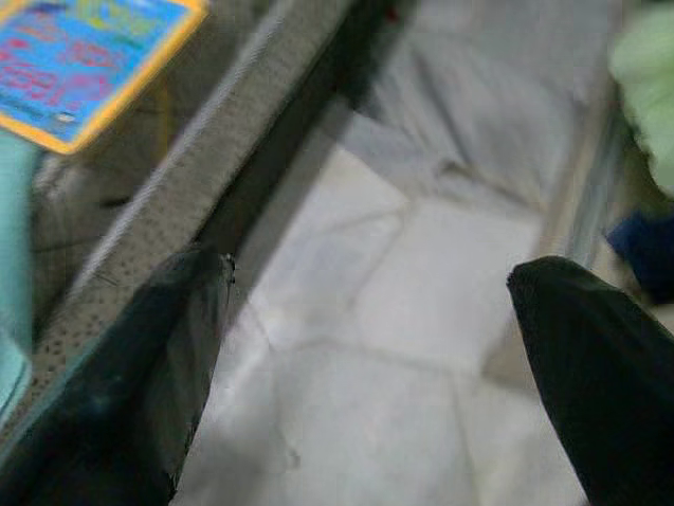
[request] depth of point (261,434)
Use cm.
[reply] 63.1 cm
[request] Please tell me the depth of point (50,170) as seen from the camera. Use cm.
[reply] 29.5 cm
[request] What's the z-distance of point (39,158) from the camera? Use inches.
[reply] 11.2 in
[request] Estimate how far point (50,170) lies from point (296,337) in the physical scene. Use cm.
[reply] 46.0 cm
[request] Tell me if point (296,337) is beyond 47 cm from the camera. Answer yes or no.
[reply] yes
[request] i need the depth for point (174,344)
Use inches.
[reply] 2.6 in
